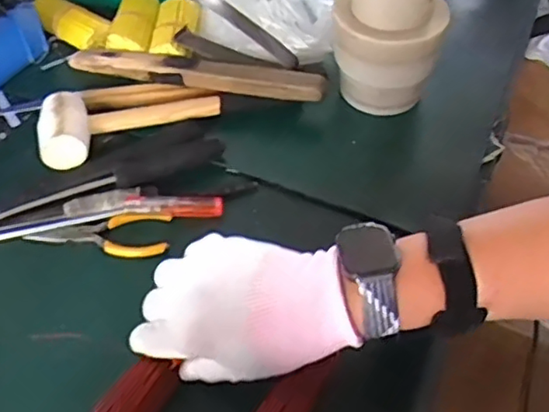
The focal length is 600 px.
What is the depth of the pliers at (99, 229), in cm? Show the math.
Opposite edges: (31, 241), (165, 242)
True size across the line of sight ≈ 11.5 cm
Size in the image = √((165 − 31)² + (242 − 241)²) = 134 px
Depth = focal length × true size ÷ size in the image = 600 × 11.5 ÷ 134 = 51.5 cm
